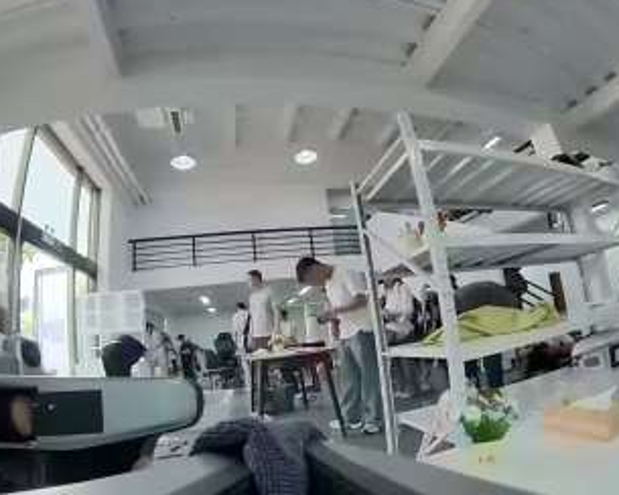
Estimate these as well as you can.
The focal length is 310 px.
pixel x=443, y=254 depth value = 1.10 m
sensor-to-pixel x=346, y=283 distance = 2.52 m
the pot at x=486, y=422 camera range = 0.59 m
pixel x=417, y=80 minus pixel x=368, y=25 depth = 0.29 m
3D distance between pixel x=368, y=25 and the pot at x=486, y=422 = 2.16 m
distance camera to pixel x=181, y=67 = 1.67 m
pixel x=346, y=283 to pixel x=443, y=254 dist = 1.46 m
pixel x=181, y=258 depth (from camera) = 6.55 m
